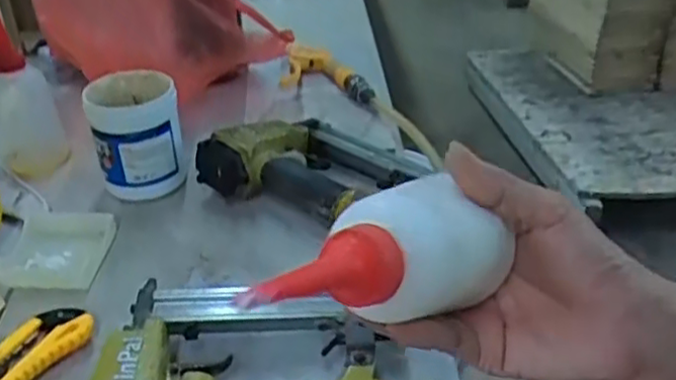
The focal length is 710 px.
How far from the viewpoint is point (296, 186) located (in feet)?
1.982

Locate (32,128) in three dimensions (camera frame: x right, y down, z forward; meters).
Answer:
(-0.296, -0.059, 0.687)

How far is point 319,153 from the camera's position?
674 millimetres

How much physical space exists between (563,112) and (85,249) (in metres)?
1.527

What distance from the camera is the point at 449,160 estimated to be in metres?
0.310

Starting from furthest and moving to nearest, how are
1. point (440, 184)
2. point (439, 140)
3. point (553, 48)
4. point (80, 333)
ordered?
point (439, 140) > point (553, 48) > point (80, 333) > point (440, 184)

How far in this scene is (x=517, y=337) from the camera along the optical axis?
1.063ft

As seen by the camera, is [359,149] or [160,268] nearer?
[160,268]

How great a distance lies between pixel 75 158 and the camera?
0.727 metres

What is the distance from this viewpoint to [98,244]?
1.883ft

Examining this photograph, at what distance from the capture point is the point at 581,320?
1.030ft

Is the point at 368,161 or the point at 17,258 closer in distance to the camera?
the point at 17,258

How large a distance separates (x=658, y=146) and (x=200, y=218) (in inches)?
58.53

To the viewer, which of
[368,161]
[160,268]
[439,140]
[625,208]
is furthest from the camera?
[439,140]

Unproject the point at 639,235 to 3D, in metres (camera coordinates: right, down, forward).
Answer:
(0.697, 0.107, 1.643)

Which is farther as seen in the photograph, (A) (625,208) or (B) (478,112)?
(B) (478,112)

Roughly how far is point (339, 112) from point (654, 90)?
1.477 meters

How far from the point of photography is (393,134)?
71.6 centimetres

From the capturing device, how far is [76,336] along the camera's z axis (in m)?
0.471

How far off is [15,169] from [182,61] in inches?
7.72

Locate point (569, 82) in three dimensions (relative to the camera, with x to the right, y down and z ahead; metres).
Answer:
(0.635, -0.296, 1.947)

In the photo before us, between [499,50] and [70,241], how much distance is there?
1779 mm

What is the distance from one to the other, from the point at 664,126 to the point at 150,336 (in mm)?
1726
